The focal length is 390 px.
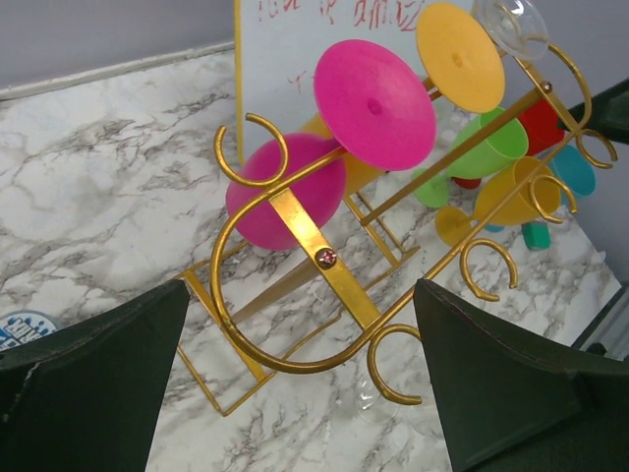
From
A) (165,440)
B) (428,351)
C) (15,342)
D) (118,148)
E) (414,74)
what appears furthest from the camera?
(118,148)

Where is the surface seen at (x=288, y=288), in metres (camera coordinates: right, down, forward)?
(-0.017, 0.028, 0.223)

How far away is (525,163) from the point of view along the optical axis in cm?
51.8

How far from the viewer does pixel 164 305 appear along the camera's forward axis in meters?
0.13

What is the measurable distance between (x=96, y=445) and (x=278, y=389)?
15.89 inches

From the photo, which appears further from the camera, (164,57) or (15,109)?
(164,57)

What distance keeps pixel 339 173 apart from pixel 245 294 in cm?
27.1

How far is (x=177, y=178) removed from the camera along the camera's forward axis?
50.9 centimetres

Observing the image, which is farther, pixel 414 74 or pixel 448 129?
pixel 448 129

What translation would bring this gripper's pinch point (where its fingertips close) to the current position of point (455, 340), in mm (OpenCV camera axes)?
(45, 9, -43)

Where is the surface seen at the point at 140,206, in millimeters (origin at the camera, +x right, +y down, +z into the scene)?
(-223, -44, 481)

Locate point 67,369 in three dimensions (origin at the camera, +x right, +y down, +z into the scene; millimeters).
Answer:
(-51, 26, 77)

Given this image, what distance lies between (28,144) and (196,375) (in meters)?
0.34

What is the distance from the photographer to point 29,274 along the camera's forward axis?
0.42m

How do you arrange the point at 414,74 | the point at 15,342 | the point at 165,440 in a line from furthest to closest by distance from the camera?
the point at 165,440 > the point at 15,342 > the point at 414,74

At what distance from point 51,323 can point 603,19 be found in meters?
0.90

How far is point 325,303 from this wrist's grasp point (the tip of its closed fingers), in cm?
38.3

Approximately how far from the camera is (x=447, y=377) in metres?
0.11

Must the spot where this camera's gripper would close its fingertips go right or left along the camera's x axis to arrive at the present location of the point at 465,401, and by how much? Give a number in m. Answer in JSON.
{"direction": "right", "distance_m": 0.045}

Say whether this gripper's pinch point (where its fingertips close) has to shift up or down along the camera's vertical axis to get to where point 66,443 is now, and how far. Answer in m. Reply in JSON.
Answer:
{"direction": "down", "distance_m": 0.022}

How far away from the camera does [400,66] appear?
0.703 feet

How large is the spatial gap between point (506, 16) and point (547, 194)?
1.051ft

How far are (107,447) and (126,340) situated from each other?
0.03 m

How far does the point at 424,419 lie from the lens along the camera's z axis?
523 mm

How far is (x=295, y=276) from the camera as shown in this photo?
0.21 meters

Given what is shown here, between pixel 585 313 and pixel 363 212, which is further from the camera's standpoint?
pixel 585 313

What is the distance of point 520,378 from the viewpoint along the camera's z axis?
73mm
